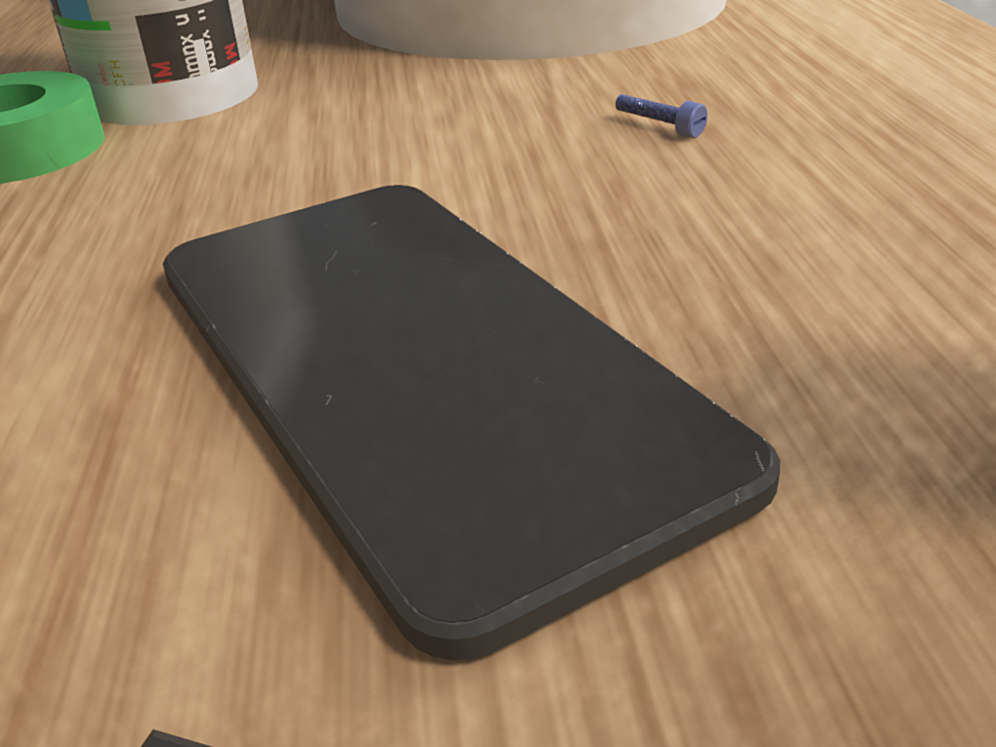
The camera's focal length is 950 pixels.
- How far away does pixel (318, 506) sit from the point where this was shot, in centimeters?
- Approx. 17.8cm.
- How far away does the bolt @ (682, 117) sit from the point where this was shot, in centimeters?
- Approx. 31.7cm.
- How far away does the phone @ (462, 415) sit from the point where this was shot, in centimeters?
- Approx. 18.9cm.
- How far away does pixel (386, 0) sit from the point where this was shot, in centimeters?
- Approx. 41.0cm.
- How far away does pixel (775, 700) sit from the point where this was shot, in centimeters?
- Approx. 14.2cm.
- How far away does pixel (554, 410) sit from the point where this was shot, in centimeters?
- Approx. 18.9cm.
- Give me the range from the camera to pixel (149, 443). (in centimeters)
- Approx. 20.0cm.
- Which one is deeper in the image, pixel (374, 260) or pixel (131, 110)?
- Pixel (131, 110).
